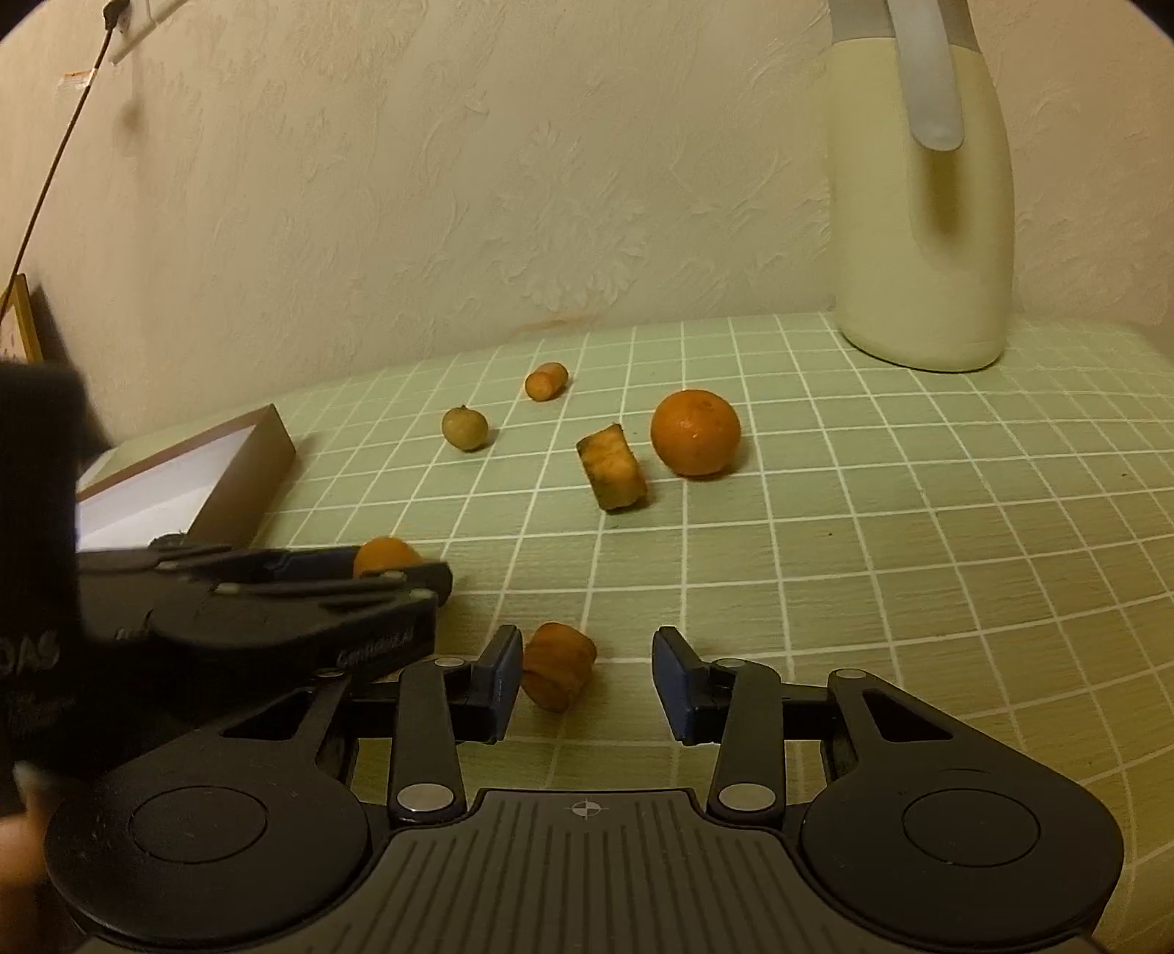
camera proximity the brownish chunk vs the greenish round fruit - the brownish chunk
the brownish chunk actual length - 37 mm
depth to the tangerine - 240 mm
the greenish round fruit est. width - 27 mm
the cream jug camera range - 238 mm
